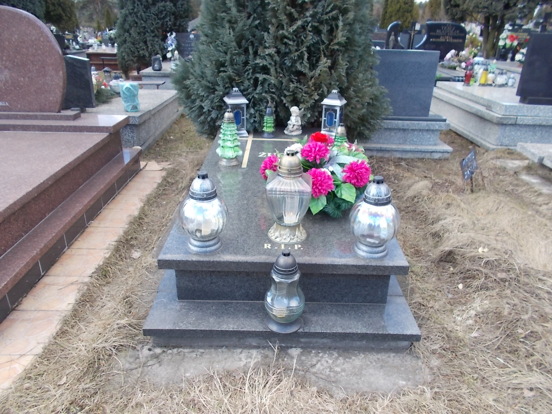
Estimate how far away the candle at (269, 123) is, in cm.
325.0
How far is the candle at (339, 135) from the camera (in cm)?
288.4
